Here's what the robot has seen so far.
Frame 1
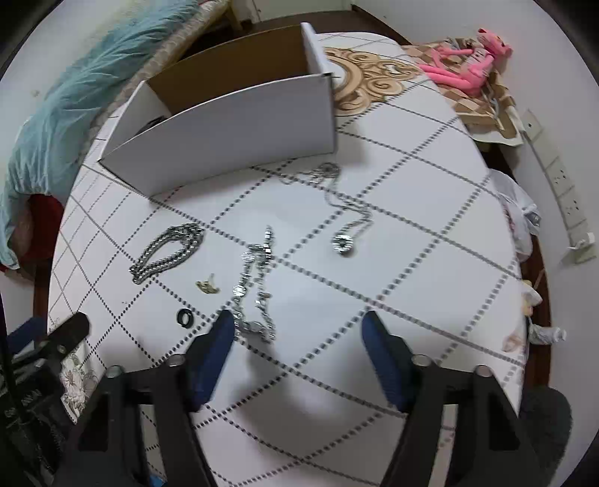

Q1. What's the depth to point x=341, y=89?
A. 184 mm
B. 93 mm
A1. A

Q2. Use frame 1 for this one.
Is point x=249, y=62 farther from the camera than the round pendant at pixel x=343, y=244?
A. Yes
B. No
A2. A

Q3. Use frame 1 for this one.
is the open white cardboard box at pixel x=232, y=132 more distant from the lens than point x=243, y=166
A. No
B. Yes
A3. A

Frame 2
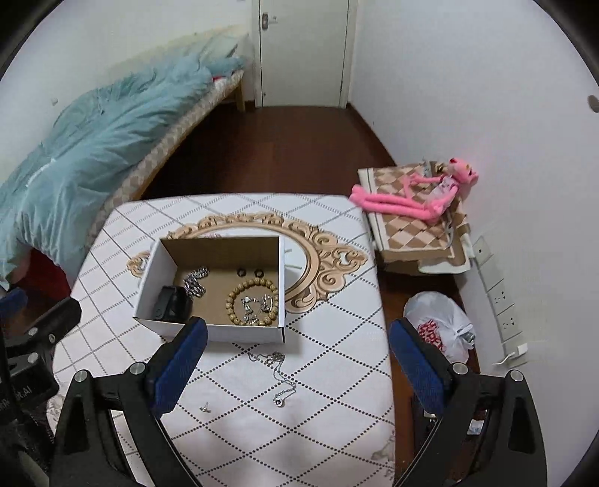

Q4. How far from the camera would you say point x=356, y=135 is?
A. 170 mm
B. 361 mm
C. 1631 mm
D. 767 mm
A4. C

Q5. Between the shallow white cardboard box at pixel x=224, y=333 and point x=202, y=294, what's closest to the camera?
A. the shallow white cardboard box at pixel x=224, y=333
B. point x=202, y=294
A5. A

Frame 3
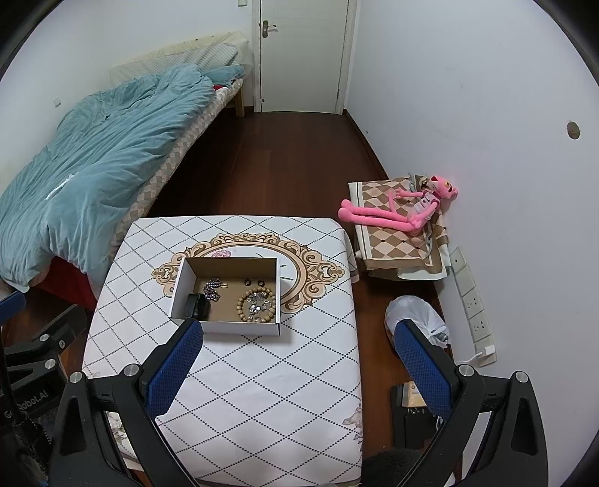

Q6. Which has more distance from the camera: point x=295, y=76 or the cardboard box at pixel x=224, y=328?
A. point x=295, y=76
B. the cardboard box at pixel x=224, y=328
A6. A

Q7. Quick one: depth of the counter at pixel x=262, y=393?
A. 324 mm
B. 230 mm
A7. A

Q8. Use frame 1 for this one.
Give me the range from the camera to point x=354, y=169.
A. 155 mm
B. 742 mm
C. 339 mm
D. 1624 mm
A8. A

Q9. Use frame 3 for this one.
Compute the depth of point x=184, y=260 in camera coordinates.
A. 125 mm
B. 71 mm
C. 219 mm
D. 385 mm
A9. D

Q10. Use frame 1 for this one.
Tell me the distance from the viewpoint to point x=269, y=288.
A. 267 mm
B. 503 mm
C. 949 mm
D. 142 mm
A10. D

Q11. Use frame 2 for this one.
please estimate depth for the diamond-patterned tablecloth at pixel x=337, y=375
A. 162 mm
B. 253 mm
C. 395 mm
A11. B

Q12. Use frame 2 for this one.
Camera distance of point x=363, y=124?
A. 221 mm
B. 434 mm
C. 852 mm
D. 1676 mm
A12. D

